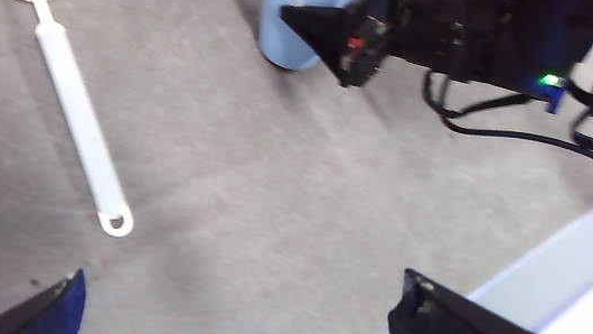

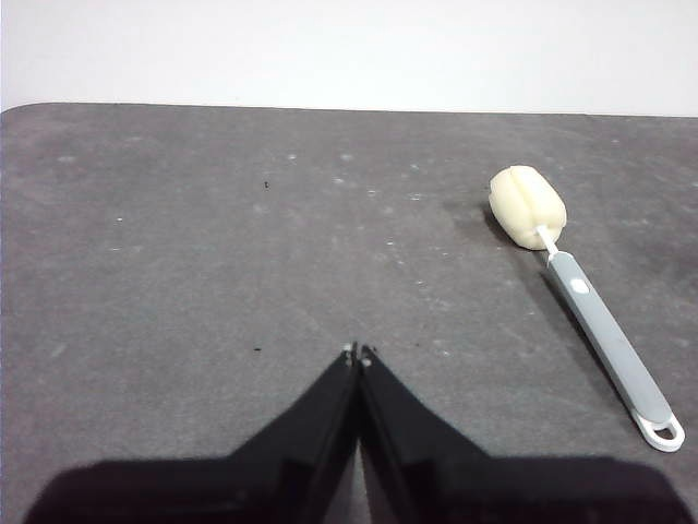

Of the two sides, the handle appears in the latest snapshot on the right.
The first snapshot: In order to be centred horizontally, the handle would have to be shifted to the right.
